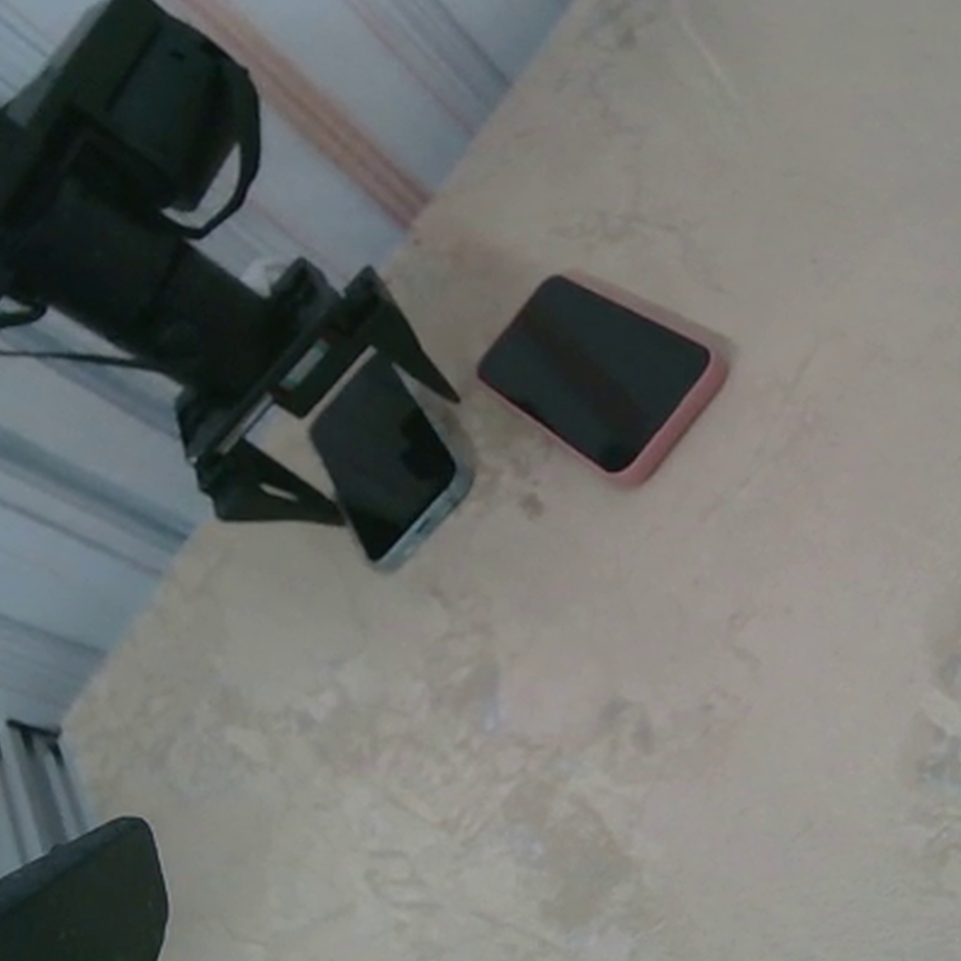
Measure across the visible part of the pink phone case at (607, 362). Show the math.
Actual span ≈ 7.4 cm
Opposite edges: (555, 434), (649, 307)
Span in pixels = √((649 − 555)² + (434 − 307)²) = 158 px
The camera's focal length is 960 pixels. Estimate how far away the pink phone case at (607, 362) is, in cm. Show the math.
Depth = focal length × actual span / span in pixels = 960 × 7.4 / 158 = 45.0 cm
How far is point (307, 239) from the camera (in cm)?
67.8
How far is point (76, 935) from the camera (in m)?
0.083
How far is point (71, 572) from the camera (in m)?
0.674
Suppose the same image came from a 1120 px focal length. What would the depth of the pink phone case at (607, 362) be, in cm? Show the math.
Depth = focal length × actual span / span in pixels = 1120 × 7.4 / 158 = 52.5 cm
